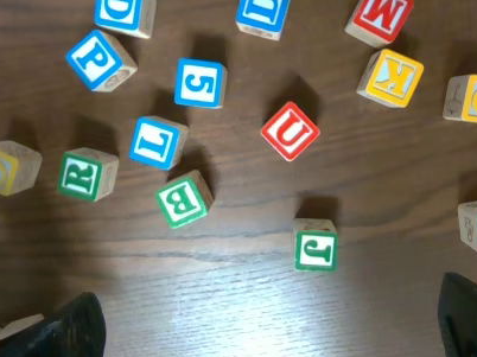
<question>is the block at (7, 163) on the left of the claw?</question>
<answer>yes</answer>
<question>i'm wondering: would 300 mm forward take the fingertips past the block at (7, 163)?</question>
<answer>yes</answer>
